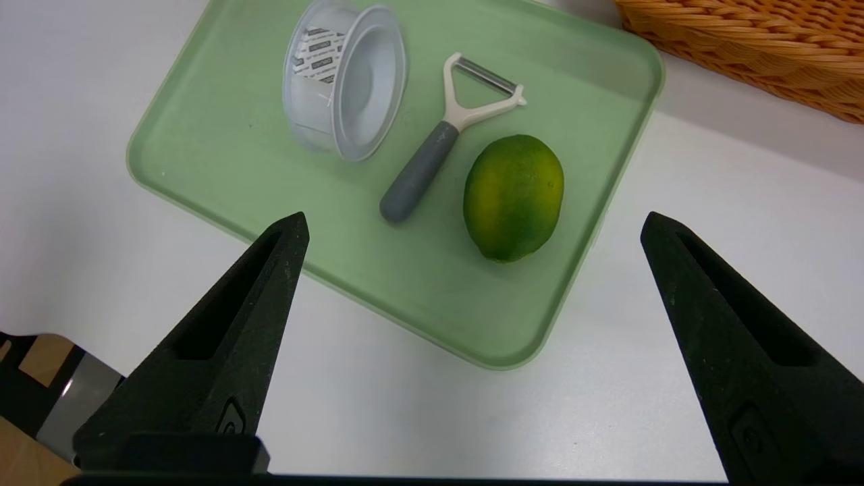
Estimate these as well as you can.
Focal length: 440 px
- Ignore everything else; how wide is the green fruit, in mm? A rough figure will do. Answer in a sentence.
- That'd be about 60 mm.
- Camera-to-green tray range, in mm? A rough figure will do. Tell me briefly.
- Roughly 372 mm from the viewpoint.
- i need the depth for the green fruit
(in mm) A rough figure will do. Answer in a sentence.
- It's about 264 mm away.
